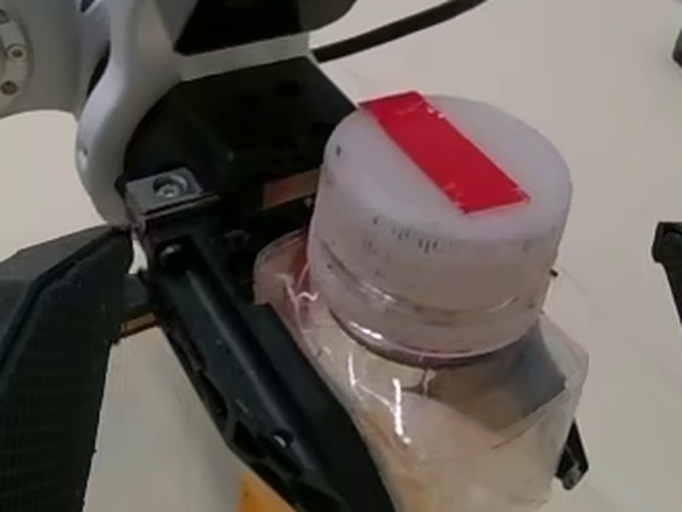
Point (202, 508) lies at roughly 27.5 centimeters from the camera.
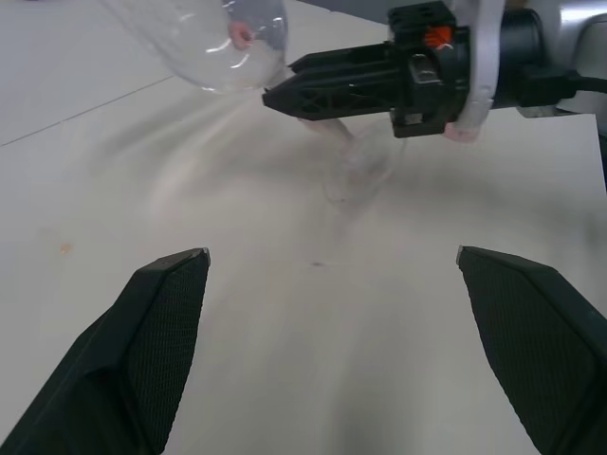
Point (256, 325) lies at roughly 17.4 centimeters from the camera.
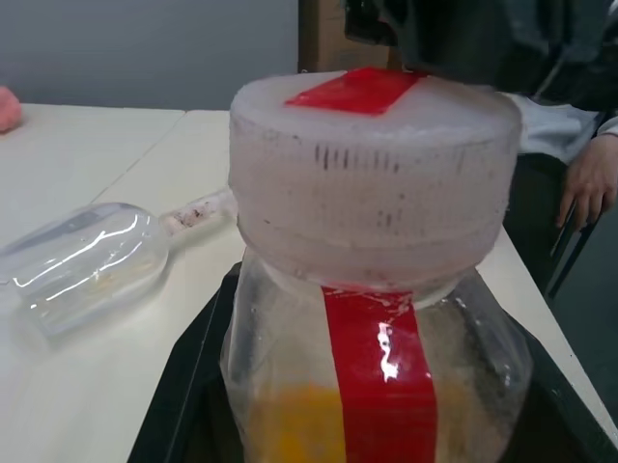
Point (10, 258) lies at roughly 20.0 centimeters from the camera.
